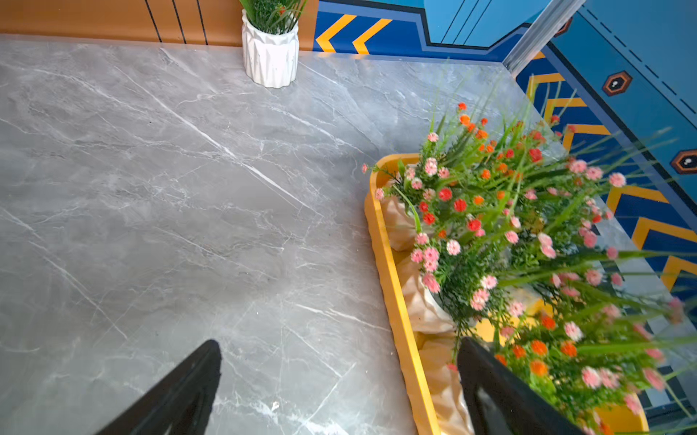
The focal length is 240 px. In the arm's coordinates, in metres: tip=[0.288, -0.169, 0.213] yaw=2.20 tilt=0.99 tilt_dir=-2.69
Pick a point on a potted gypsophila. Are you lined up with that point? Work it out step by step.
Potted gypsophila: at (269, 17)
Going straight down, the gripper lands at: (293, 354)
Error right in the image ≈ -0.076 m
Error up in the image ≈ 0.380 m
Image right, in the arm's axes = (cos(yaw), sin(yaw)) = (cos(2.20), sin(2.20)) = (-0.589, 0.808)
Image up, in the arm's axes = (-sin(yaw), cos(yaw)) = (-0.808, -0.589)
Move = error right · image right + error up · image up = -0.076 · (-0.589, 0.808) + 0.380 · (-0.808, -0.589) = (-0.262, -0.285) m
New position = tip + move = (0.288, -0.169) + (-0.262, -0.285) = (0.026, -0.454) m
Length of the move = √((-0.262)² + (-0.285)²) = 0.387 m
Lined up (within 0.02 m)? 0.387 ≥ 0.02, so no
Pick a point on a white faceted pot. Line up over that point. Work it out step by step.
White faceted pot: at (269, 52)
Going straight down, the gripper lands at: (293, 354)
Error right in the image ≈ -0.075 m
Error up in the image ≈ 0.376 m
Image right, in the arm's axes = (cos(yaw), sin(yaw)) = (cos(2.20), sin(2.20)) = (-0.589, 0.808)
Image up, in the arm's axes = (-sin(yaw), cos(yaw)) = (-0.808, -0.589)
Move = error right · image right + error up · image up = -0.075 · (-0.589, 0.808) + 0.376 · (-0.808, -0.589) = (-0.260, -0.282) m
New position = tip + move = (0.288, -0.169) + (-0.260, -0.282) = (0.028, -0.451) m
Length of the move = √((-0.260)² + (-0.282)²) = 0.384 m
Lined up before the move (within 0.02 m)? 0.384 ≥ 0.02, so no
